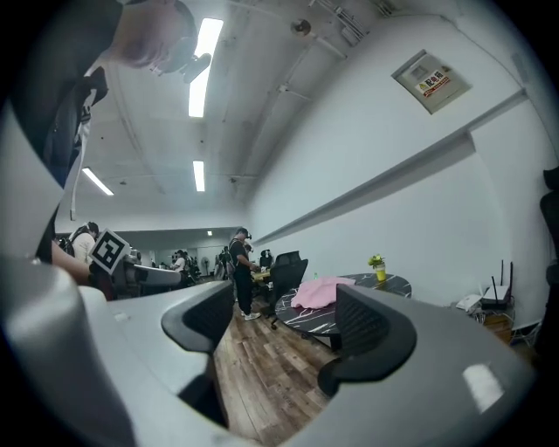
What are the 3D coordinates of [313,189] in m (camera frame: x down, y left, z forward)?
(-0.394, -0.376, 1.639)

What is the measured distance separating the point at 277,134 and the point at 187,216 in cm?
362.3

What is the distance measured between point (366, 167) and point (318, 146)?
0.72 metres

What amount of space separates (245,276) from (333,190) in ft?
5.87

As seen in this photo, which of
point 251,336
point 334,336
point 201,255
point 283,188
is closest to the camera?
point 334,336

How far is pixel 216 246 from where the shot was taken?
15.491 ft

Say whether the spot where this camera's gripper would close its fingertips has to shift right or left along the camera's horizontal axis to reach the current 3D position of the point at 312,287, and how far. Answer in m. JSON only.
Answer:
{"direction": "right", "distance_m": 0.202}

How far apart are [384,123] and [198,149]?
10.378 ft

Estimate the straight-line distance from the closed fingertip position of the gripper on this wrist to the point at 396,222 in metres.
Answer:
1.27

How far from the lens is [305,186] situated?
1.76m

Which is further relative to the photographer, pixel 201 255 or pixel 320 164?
pixel 201 255

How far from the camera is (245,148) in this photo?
8.484ft

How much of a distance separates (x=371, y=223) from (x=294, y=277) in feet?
3.59

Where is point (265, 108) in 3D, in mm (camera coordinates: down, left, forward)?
(-1853, 308, 1783)

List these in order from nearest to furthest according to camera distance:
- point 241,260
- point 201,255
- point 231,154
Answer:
point 241,260 < point 231,154 < point 201,255

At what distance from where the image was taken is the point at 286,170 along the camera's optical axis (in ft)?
7.14

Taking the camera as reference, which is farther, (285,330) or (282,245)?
(282,245)

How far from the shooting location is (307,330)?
0.41m

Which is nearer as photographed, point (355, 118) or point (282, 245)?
point (355, 118)

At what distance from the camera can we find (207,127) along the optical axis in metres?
1.87

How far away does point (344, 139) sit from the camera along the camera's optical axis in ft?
3.77

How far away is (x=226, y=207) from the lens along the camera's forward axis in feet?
14.25

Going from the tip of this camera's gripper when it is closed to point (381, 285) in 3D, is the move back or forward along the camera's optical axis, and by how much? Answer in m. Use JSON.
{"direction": "forward", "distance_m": 0.511}

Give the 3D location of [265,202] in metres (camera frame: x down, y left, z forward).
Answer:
(-0.407, 0.407, 2.989)

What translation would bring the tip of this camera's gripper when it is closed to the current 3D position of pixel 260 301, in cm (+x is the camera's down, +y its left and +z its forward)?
(170.7, 49.2, 247.2)

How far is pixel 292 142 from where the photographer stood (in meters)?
1.97

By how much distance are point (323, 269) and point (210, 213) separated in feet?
12.78
